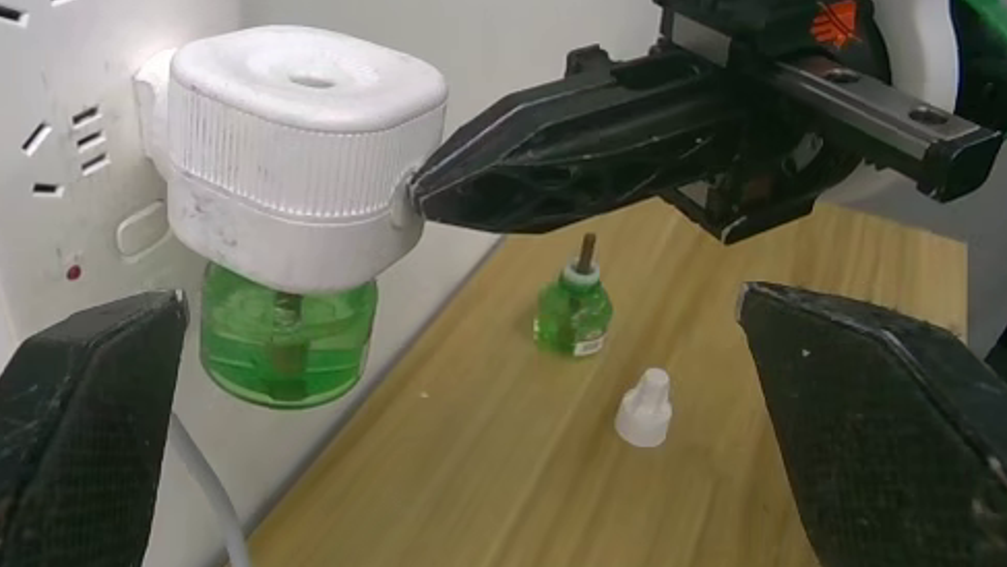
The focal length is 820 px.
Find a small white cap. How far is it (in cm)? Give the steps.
Position in the image: (642, 406)
Edges: (635, 446), (657, 369)
Size in the image = sqrt((657 - 635)**2 + (446 - 369)**2) = 80 px
Real size ~ 4.4 cm
Depth = focal length * real size / size in the image = 820 * 4.4 / 80 = 45.1 cm
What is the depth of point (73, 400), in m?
0.071
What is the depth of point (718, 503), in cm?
41.0
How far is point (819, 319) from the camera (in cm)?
8.6
